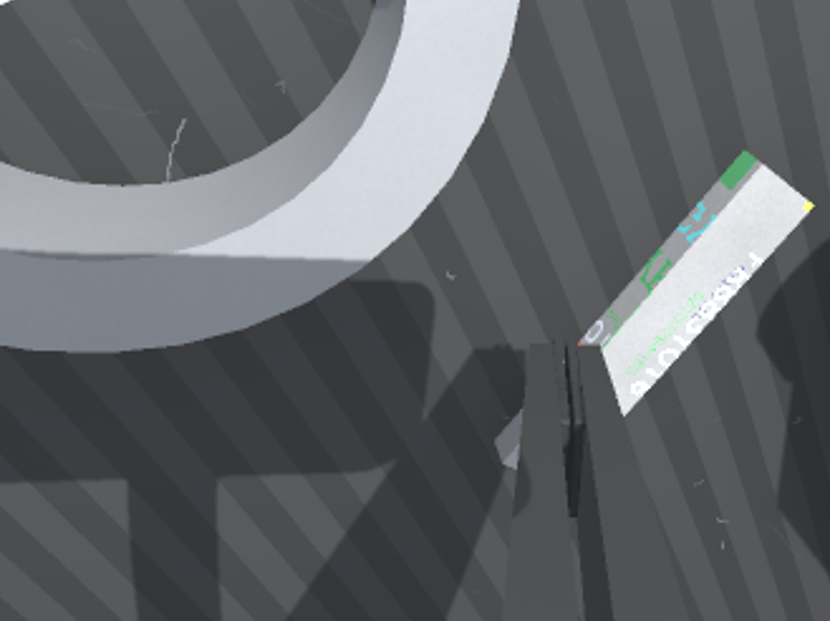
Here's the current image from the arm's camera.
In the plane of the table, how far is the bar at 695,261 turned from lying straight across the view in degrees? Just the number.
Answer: 55
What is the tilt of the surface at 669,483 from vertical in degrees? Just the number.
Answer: 90
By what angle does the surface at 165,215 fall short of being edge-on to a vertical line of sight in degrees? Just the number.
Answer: 0
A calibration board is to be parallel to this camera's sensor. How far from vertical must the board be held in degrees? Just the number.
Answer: 57
